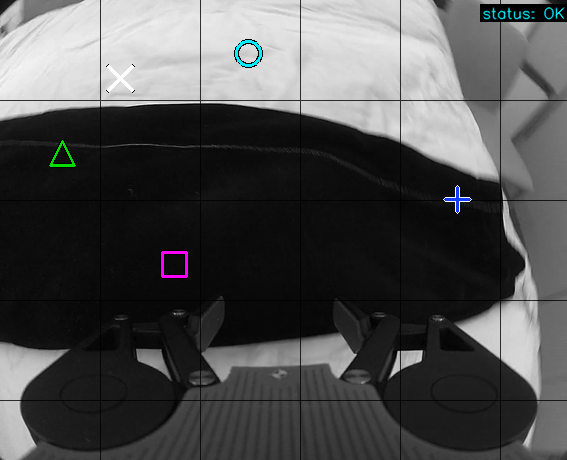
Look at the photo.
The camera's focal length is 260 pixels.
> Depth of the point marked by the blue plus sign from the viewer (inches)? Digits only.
9.7
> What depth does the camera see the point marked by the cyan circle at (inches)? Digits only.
12.5
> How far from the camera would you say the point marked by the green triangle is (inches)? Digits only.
7.4
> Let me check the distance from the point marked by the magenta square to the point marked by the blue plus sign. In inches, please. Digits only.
11.5
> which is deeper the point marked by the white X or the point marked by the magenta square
point marked by the white X
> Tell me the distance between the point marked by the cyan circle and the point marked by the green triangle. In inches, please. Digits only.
11.2
